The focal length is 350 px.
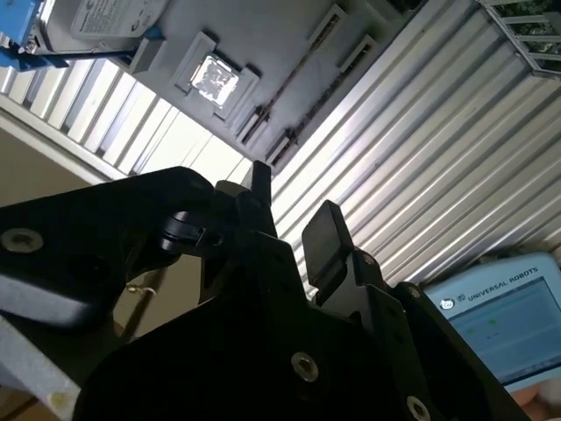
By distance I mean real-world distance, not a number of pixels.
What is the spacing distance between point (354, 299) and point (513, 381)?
0.523 m

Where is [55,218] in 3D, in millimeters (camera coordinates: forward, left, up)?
(73, 48, -2)

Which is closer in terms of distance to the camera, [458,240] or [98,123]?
[98,123]

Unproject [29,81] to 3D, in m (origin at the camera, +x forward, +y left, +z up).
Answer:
(0.336, 0.246, 0.126)

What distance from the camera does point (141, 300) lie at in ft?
1.784

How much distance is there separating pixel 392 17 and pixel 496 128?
15.5 centimetres

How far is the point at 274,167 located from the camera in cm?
34.2

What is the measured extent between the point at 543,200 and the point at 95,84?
1.600 ft

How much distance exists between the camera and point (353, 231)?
406mm

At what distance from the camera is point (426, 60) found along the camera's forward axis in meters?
0.318

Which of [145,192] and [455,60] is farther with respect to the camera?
[455,60]

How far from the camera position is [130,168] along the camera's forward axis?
0.376 metres

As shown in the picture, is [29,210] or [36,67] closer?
[29,210]

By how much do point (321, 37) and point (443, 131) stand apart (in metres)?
0.155

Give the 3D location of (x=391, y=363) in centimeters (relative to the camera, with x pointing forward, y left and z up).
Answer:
(7.2, -2.3, -3.2)

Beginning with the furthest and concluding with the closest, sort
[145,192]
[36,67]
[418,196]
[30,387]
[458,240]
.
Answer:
[458,240]
[418,196]
[36,67]
[145,192]
[30,387]

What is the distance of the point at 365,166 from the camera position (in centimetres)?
36.7

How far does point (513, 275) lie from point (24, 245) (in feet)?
1.502

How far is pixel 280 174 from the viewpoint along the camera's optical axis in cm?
37.4

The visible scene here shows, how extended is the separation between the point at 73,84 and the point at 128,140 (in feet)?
0.234

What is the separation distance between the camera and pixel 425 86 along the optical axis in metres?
0.328

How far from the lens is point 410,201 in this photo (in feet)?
1.264

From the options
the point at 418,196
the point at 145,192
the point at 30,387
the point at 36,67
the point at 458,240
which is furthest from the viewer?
the point at 458,240
